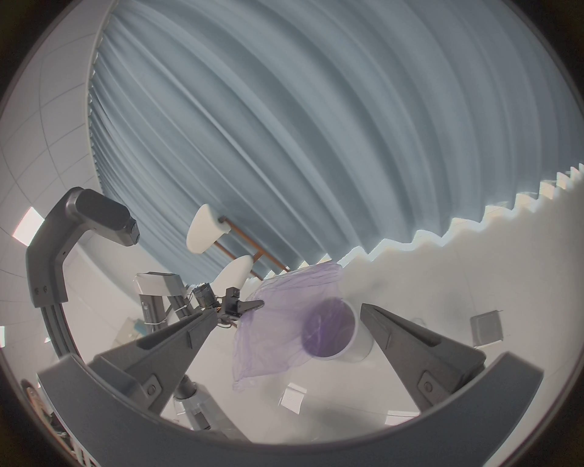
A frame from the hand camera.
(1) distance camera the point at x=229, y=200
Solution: Roughly 902 mm
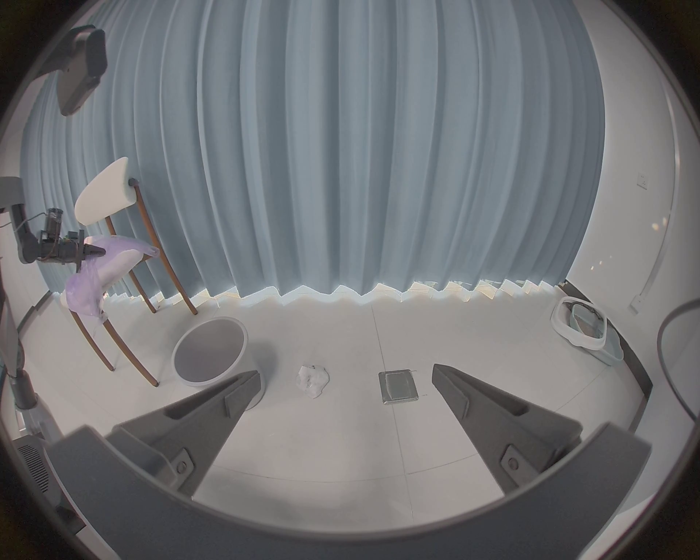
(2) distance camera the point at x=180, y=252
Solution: Roughly 750 mm
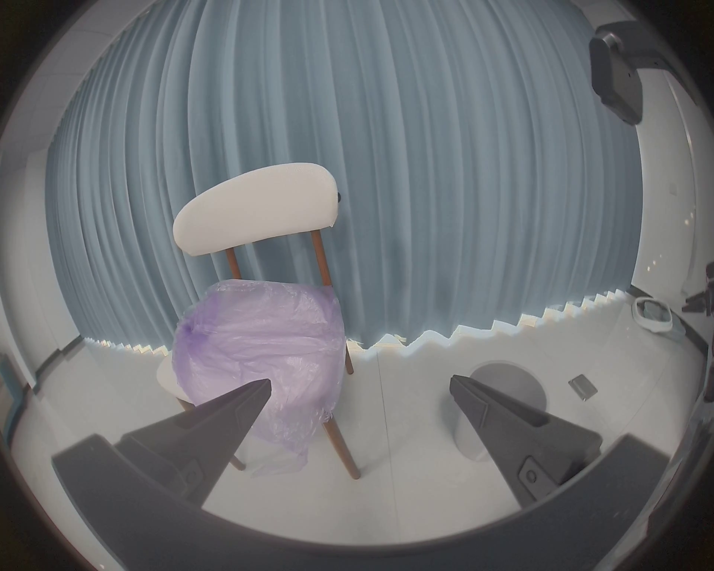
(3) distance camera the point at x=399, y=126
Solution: Roughly 521 mm
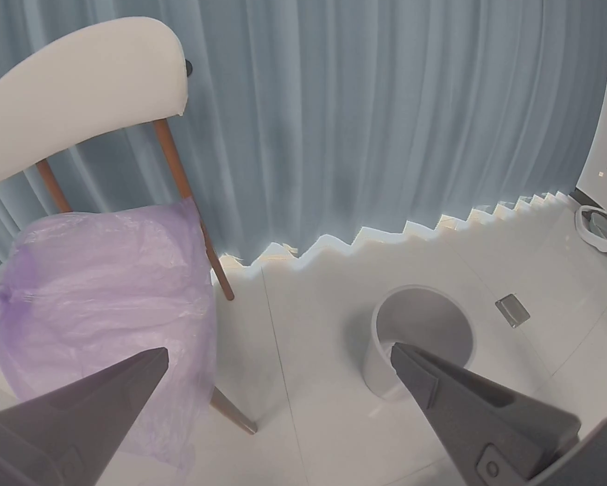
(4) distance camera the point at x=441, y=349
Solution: Roughly 546 mm
